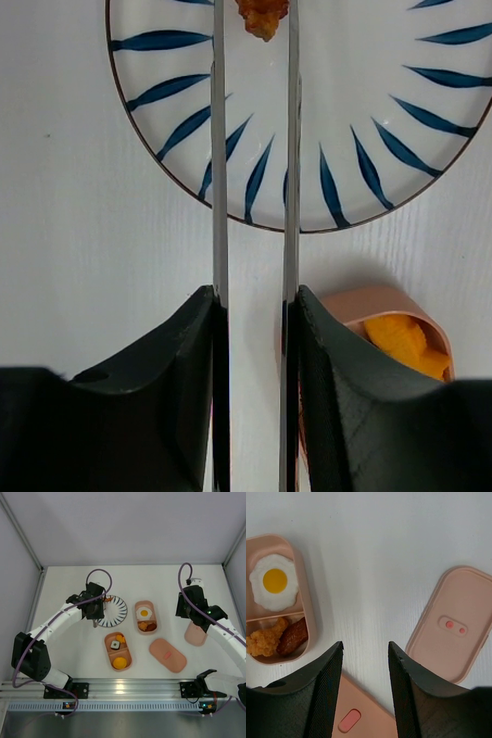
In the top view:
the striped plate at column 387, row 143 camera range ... 9.3 inches
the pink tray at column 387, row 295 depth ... 10.1 inches
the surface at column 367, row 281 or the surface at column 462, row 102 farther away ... The surface at column 367, row 281
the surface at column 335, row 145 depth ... 9.3 inches
